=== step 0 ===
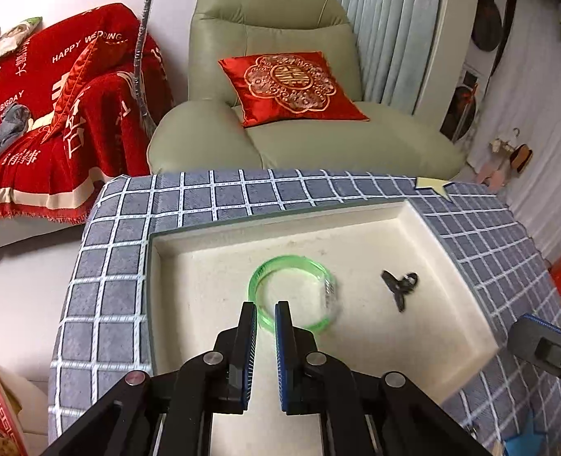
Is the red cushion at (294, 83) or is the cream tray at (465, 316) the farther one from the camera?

red cushion

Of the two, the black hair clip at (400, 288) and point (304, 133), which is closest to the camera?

black hair clip at (400, 288)

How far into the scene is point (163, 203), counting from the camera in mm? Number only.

281

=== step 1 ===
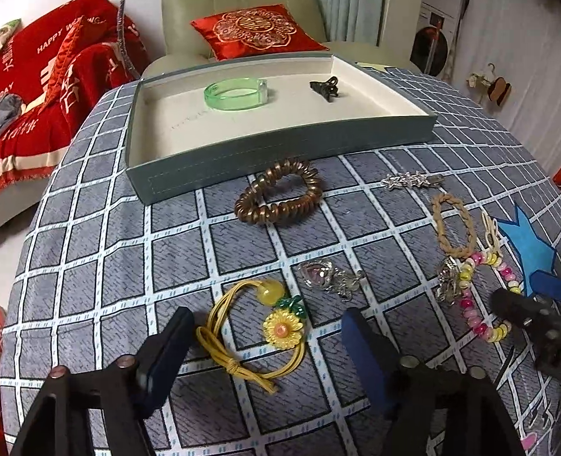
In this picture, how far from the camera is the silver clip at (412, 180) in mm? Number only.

188

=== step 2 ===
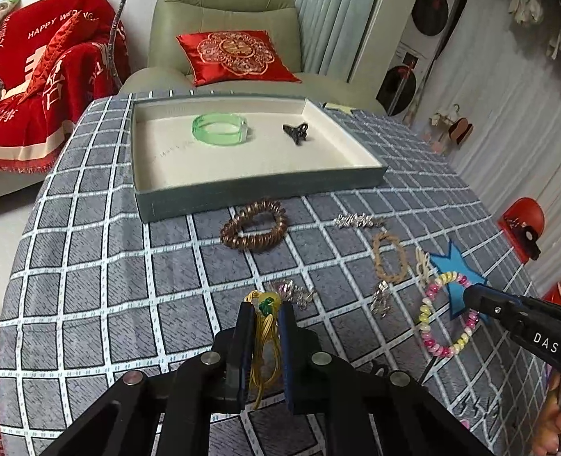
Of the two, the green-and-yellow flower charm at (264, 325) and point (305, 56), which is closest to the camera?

green-and-yellow flower charm at (264, 325)

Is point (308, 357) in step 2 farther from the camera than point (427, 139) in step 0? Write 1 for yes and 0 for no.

0

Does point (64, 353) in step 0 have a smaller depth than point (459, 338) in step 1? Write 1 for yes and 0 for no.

0

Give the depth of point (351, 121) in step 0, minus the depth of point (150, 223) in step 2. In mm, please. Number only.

542

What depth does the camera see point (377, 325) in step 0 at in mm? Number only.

199

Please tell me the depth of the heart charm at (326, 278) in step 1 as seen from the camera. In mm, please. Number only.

130

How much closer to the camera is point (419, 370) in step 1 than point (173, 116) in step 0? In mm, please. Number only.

519

